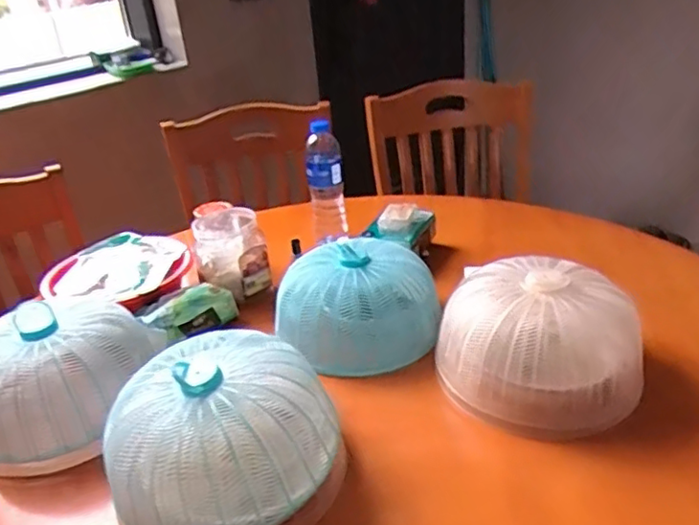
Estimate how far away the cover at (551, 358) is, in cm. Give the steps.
Endpoints: (435, 348), (642, 346)
Physical size ≈ 25.3 cm
Apparent size = √((642 - 435)² + (348 - 346)²) = 207 px
Focal length ≈ 620 px
Depth = focal length · physical size / apparent size = 620 · 25.3 / 207 = 75.8 cm
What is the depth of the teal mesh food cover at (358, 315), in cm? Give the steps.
Endpoints: (274, 308), (441, 308)
Physical size ≈ 23.7 cm
Apparent size = 441 - 274 = 167 px
Depth = focal length · physical size / apparent size = 620 · 23.7 / 167 = 88.0 cm
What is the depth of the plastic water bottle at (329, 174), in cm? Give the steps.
Endpoints: (318, 118), (330, 240)
Physical size ≈ 22.8 cm
Apparent size = √((330 - 318)² + (240 - 118)²) = 123 px
Depth = focal length · physical size / apparent size = 620 · 22.8 / 123 = 114.9 cm
